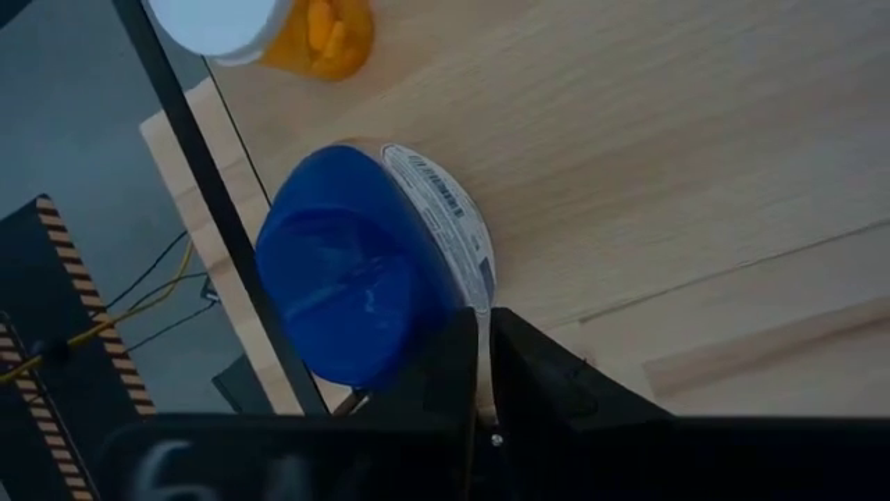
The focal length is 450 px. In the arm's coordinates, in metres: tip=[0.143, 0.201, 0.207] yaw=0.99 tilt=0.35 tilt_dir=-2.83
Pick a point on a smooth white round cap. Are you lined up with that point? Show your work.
Smooth white round cap: at (224, 28)
Spot straight below the gripper: (525, 277)
Error right in the picture ≈ -0.075 m
Error up in the picture ≈ 0.080 m
Picture right, in the arm's axes = (cos(yaw), sin(yaw)) = (cos(0.99), sin(0.99)) = (0.549, 0.836)
Picture up, in the arm's axes = (-sin(yaw), cos(yaw)) = (-0.836, 0.549)
Move = error right · picture right + error up · picture up = -0.075 · (0.549, 0.836) + 0.080 · (-0.836, 0.549) = (-0.108, -0.019) m
New position = tip + move = (0.143, 0.201) + (-0.108, -0.019) = (0.035, 0.182) m
Distance to move = √((-0.108)² + (-0.019)²) = 0.110 m
Lined up (within 0.02 m)? 0.110 ≥ 0.02, so no
